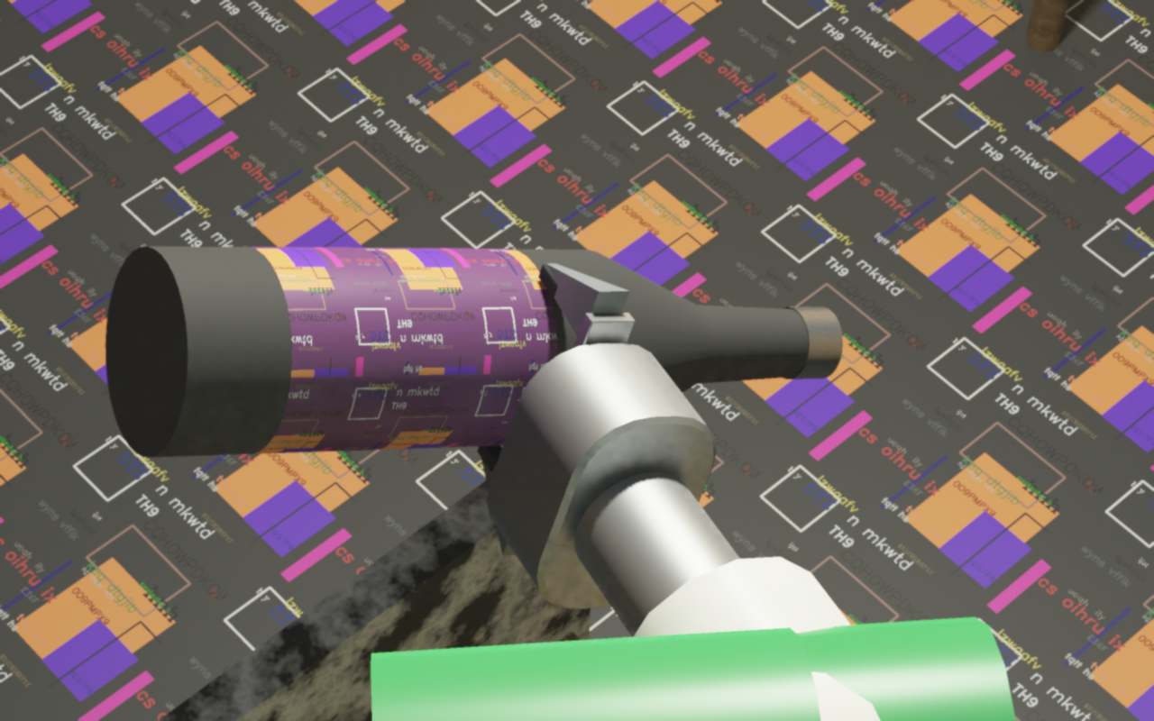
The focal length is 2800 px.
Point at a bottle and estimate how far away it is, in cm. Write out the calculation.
Position in the image: (391, 344)
Edge pixels: (474, 249), (474, 445)
Apparent size = 445 − 249 = 196 px
Physical size ≈ 7.4 cm
Depth = focal length × physical size / apparent size = 2800 × 7.4 / 196 = 105.7 cm
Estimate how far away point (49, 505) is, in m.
2.056
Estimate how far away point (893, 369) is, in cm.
214.3
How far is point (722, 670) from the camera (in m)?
0.716
